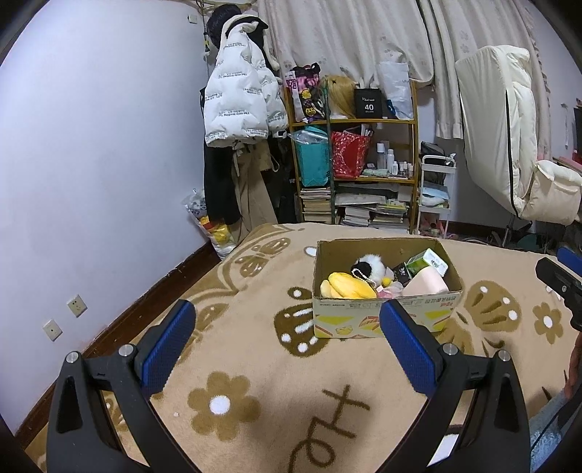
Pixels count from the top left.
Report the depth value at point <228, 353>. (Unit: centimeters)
Roughly 34.6 centimeters.
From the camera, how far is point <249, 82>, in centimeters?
Roughly 84.9 centimeters.
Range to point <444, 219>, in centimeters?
Roughly 128.5 centimeters.
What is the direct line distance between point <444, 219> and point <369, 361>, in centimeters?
Roughly 141.1 centimeters.
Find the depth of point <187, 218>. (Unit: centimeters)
Roughly 127.8 centimeters.
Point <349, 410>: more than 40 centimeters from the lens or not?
No.
